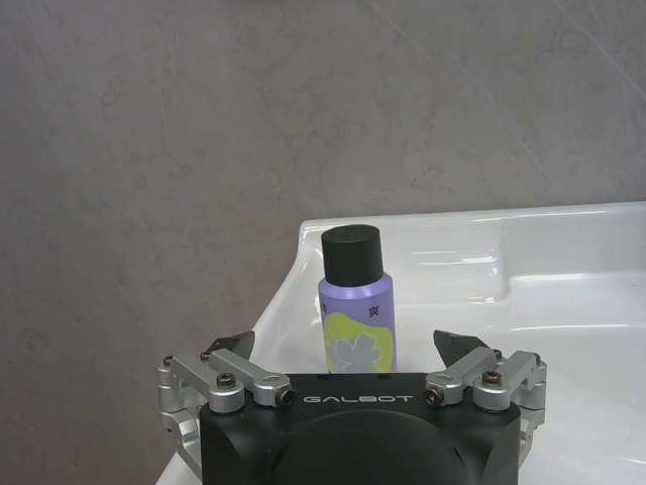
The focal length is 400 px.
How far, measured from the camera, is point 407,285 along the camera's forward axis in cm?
38.9

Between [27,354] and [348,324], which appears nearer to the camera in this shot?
[348,324]

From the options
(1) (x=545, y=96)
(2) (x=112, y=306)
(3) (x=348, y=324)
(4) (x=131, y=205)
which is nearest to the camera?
(3) (x=348, y=324)

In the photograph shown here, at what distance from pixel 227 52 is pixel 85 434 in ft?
2.032

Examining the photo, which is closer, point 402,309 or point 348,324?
point 348,324

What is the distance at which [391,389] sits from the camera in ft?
0.435

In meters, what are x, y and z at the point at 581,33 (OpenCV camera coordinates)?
(0.231, -0.191, 0.352)

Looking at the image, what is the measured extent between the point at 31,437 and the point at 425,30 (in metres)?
0.826

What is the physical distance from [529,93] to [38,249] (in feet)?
1.989

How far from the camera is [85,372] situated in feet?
1.906

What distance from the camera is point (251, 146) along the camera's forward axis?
42.9 centimetres

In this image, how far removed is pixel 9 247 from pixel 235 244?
12.48 inches

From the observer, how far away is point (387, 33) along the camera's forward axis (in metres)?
0.375

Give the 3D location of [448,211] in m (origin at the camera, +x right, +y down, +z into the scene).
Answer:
(0.132, -0.037, 0.422)

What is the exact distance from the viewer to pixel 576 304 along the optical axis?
35.3cm

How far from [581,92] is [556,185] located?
0.088 metres

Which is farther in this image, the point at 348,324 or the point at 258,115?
the point at 258,115

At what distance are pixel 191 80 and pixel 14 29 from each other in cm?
20.4

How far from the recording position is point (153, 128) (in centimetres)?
43.9

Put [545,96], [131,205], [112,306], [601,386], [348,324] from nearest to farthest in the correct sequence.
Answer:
[348,324] < [601,386] < [545,96] < [131,205] < [112,306]

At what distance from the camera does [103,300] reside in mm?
527

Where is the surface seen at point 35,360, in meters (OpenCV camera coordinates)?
(-0.432, 0.170, 0.586)

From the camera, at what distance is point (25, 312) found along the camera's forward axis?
0.554 metres
